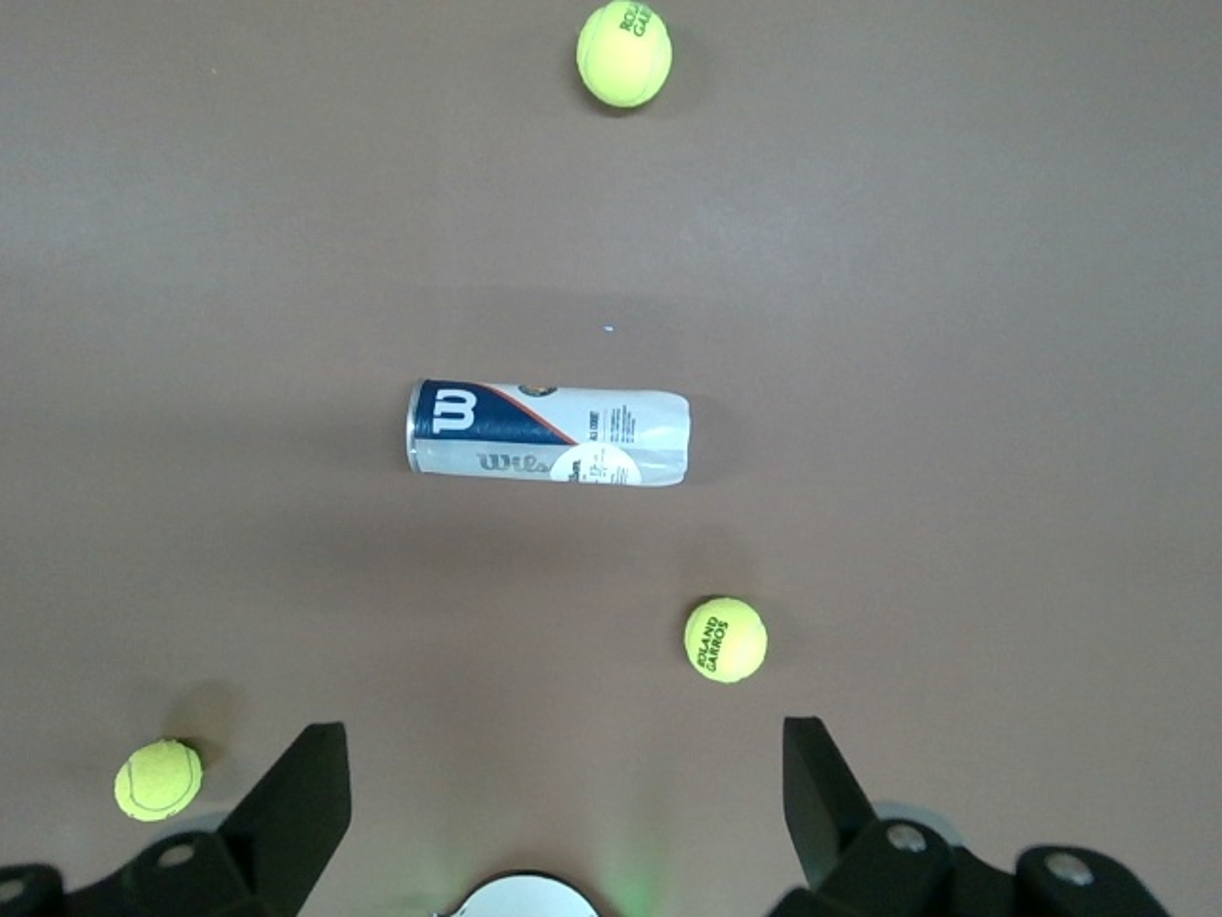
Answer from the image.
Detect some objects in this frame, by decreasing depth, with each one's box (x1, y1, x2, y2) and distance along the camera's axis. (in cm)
1. yellow tennis ball: [115, 739, 202, 821], 62.3 cm
2. yellow tennis ball: [685, 598, 768, 684], 59.3 cm
3. blue and white can: [407, 380, 691, 487], 54.5 cm
4. yellow tennis ball: [577, 0, 672, 107], 50.8 cm

